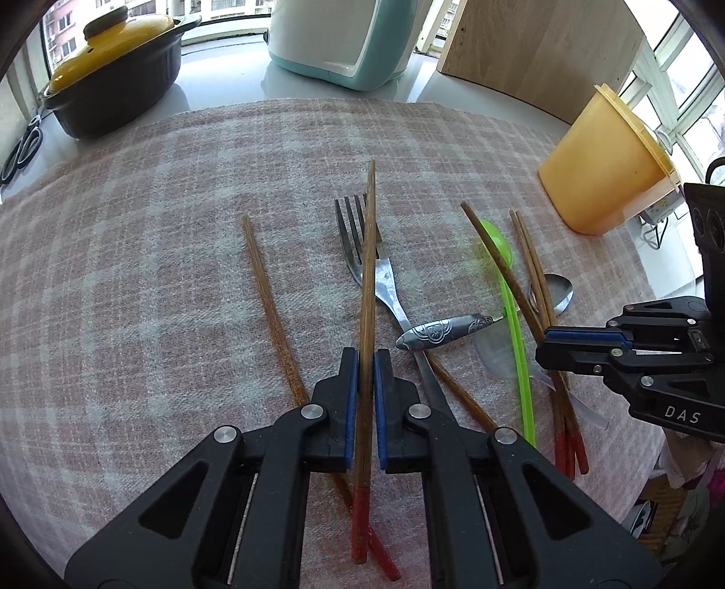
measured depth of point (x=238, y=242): 14.1 centimetres
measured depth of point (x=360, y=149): 19.1 centimetres
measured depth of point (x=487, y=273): 17.5 centimetres
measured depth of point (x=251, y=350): 12.3 centimetres
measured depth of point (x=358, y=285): 14.9 centimetres
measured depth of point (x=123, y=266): 11.7 centimetres
